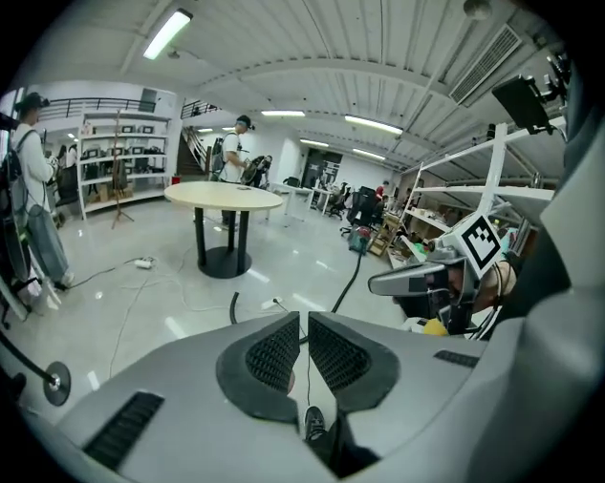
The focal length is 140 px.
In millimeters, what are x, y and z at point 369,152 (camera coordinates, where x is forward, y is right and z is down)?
(4598, 2493, -3347)

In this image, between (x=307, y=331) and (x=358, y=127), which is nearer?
(x=307, y=331)

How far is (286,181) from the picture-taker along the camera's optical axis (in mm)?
2788

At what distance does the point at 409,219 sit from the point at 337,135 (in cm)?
412.0

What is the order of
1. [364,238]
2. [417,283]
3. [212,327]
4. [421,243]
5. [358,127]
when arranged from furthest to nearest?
[358,127]
[364,238]
[421,243]
[212,327]
[417,283]

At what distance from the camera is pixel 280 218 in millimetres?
3297

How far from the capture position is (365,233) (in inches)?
98.25

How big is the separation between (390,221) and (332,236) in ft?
4.147

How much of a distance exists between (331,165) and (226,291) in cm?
645.5

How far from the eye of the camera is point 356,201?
293.9 centimetres

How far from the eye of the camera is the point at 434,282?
0.463 ft

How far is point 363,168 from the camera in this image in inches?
226.59

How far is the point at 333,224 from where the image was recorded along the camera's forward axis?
154.16 inches

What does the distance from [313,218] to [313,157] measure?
3.774 m

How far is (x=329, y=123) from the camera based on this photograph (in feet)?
12.576

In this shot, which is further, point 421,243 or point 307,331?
point 421,243

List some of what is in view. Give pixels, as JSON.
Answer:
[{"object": "long strip lights", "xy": [170, 33]}, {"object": "white ribbed ceiling", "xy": [378, 55]}]

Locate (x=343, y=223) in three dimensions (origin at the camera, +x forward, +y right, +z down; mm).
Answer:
(4320, 1263, -546)
